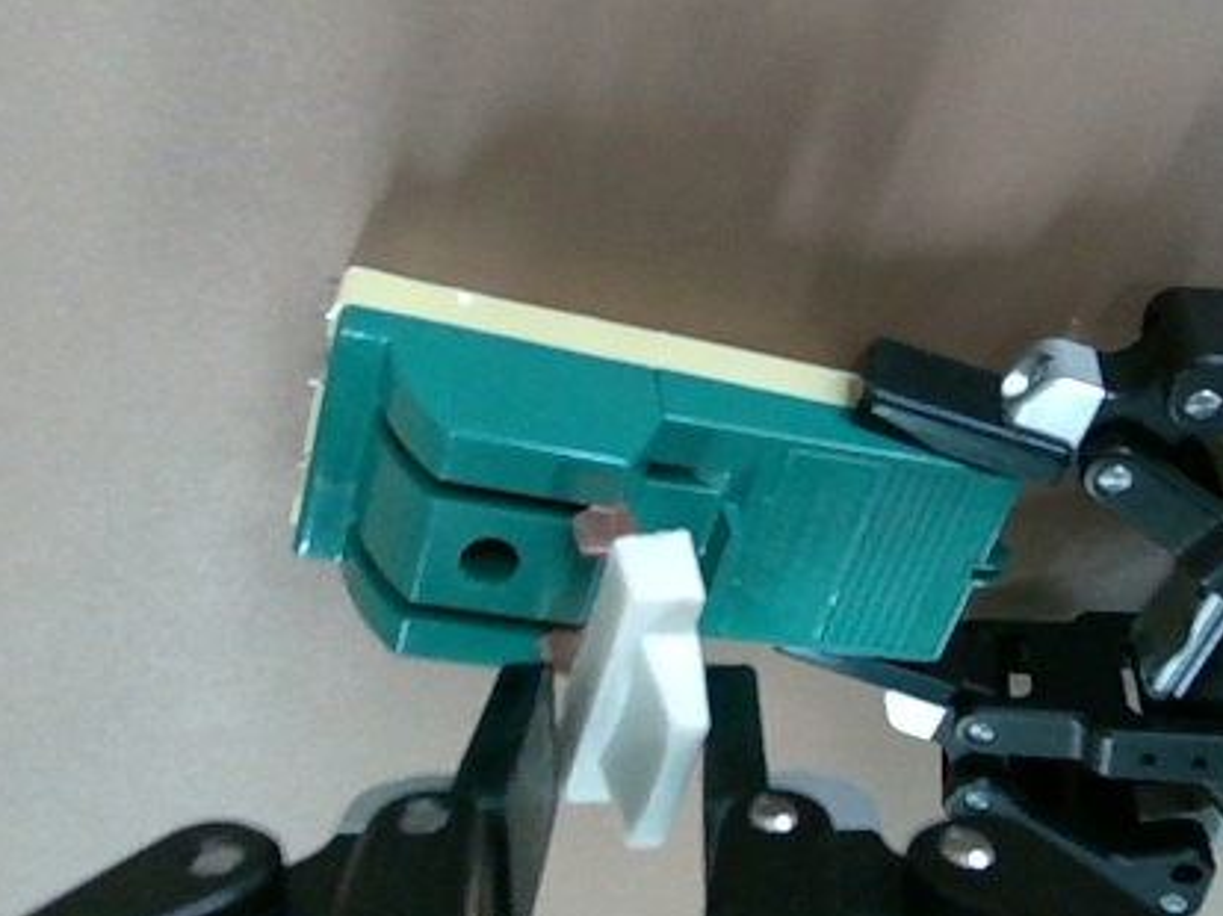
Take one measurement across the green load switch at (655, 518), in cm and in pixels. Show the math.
Physical size ≈ 11.8 cm
Edges: (310, 444), (974, 588)
Apparent size = sqrt((974 - 310)^2 + (588 - 444)^2) = 679 px
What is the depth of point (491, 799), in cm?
12.5
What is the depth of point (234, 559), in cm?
21.8
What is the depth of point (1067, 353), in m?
0.196
